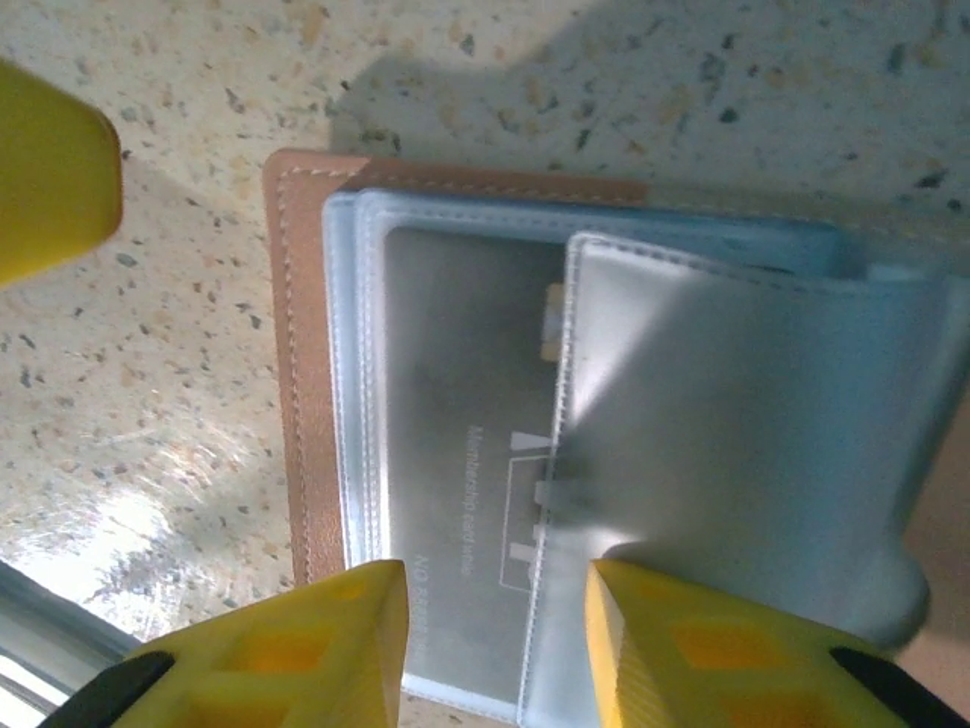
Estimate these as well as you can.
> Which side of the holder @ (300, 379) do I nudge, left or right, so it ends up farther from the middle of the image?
right
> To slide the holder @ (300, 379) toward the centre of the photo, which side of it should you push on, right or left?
left
